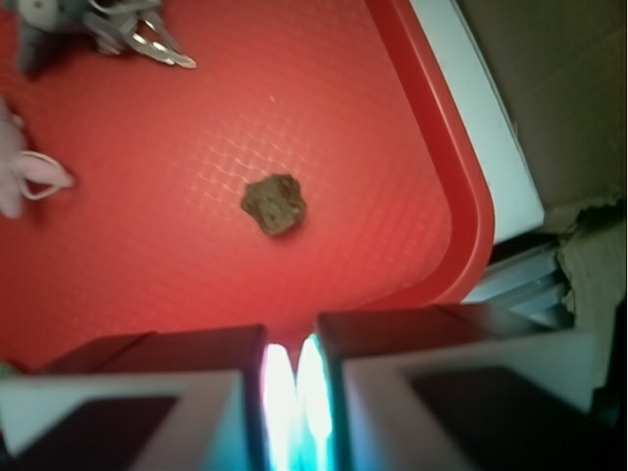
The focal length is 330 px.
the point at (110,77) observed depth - 0.182 m
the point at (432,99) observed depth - 0.172 m
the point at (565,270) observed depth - 0.187 m
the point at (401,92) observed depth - 0.183 m
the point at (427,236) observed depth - 0.184 m
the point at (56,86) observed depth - 0.182 m
